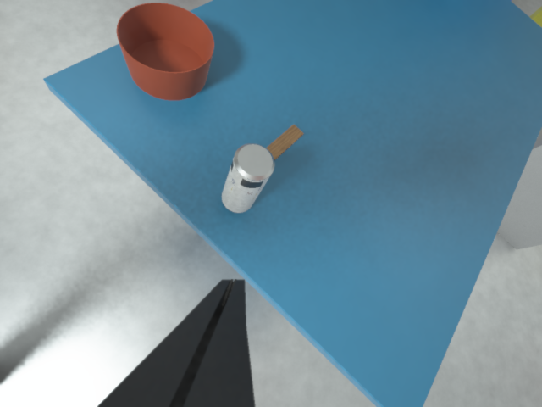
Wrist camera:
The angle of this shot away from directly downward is 26 deg.
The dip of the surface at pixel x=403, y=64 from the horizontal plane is 0 deg.
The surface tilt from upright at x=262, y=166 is 90 deg.
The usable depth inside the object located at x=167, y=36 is 0.066 m.
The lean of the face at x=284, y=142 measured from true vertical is 90 deg.
